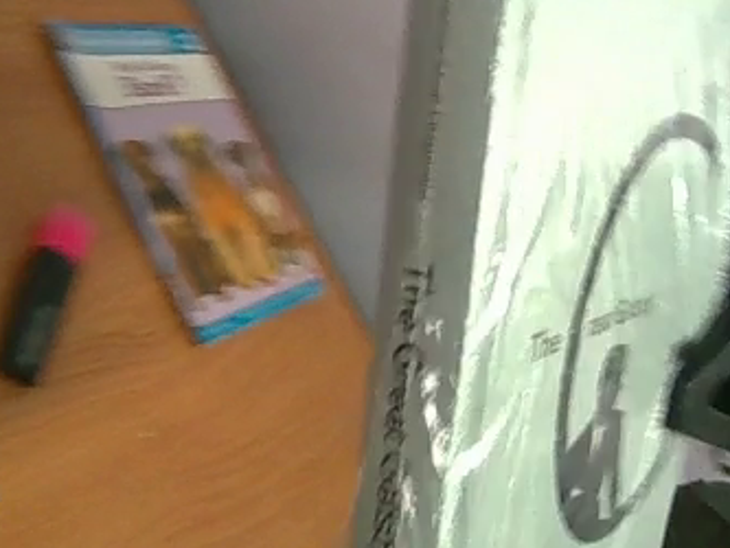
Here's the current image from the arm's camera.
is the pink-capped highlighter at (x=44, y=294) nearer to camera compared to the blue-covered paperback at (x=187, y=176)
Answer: Yes.
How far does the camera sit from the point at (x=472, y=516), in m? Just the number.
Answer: 0.15
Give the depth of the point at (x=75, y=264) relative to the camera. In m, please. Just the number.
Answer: 0.44
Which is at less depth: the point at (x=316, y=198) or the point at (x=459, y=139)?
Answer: point at (x=459, y=139)
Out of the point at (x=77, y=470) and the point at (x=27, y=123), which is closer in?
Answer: point at (x=77, y=470)
